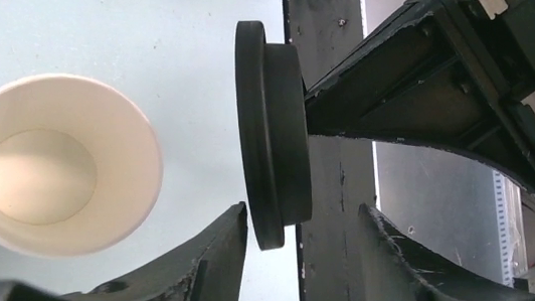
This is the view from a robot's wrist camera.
1. In which direction, rightward or leftward from the camera, would a sideways sweep of the round black lid near (x=272, y=134) bring it into contact with the takeout coffee cup near (x=66, y=165)?
leftward
2. Going sideways from the left border of the picture to the round black lid near (x=272, y=134), would the path cross the takeout coffee cup near (x=66, y=165)'s horizontal position?
yes
